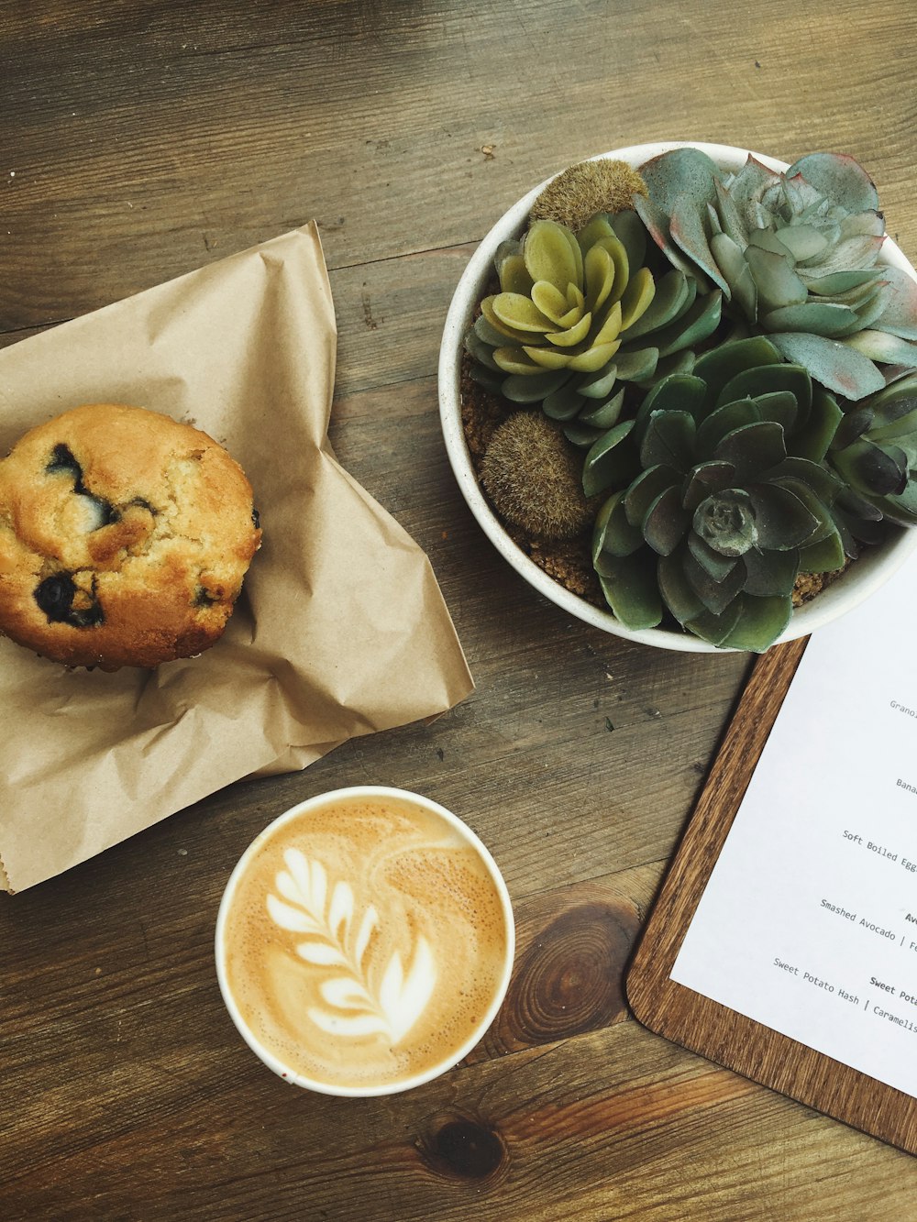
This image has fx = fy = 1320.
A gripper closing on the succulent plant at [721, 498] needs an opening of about 8 cm.
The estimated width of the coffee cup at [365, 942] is 9 cm.
